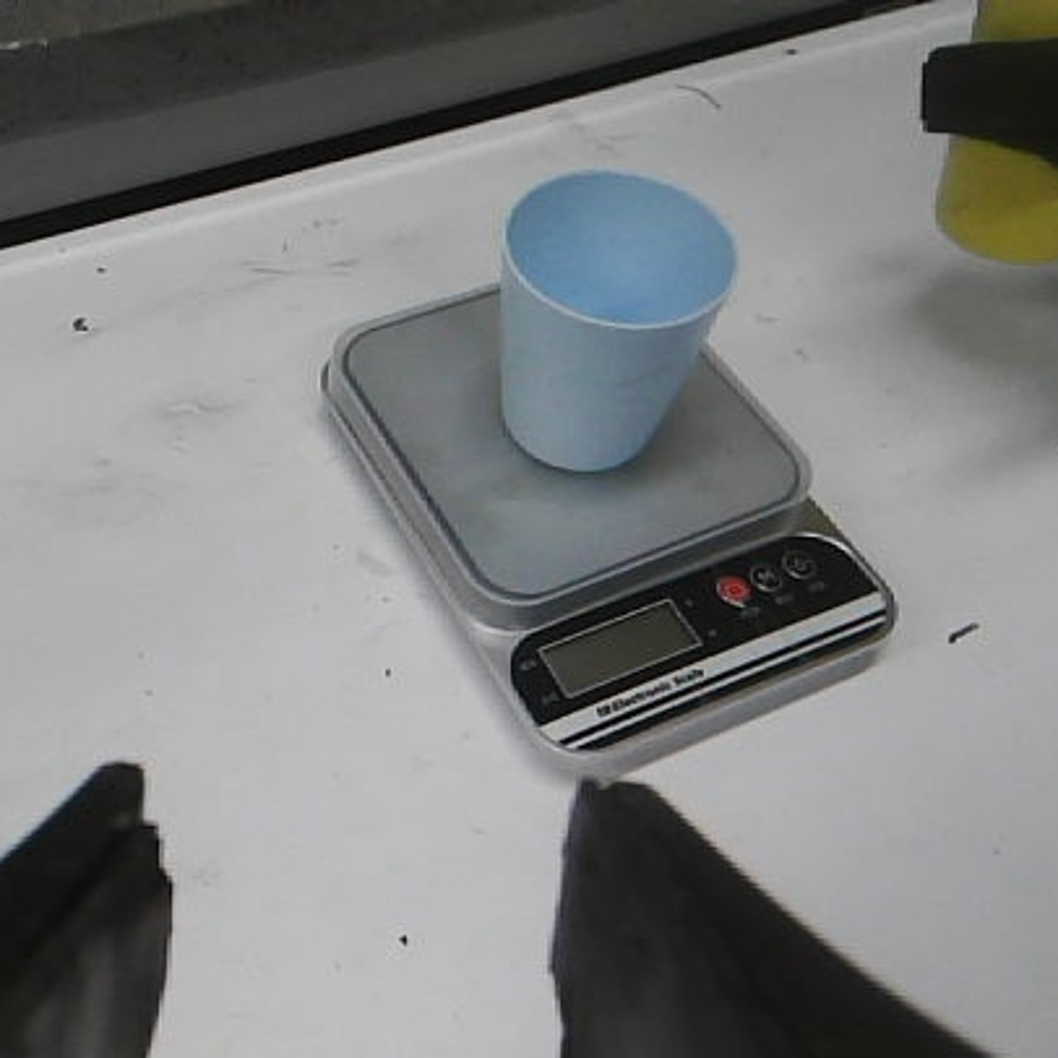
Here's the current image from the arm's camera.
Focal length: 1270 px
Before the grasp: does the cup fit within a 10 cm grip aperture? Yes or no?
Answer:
yes
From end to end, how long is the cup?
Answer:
9.8 cm
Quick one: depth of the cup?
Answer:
44.9 cm
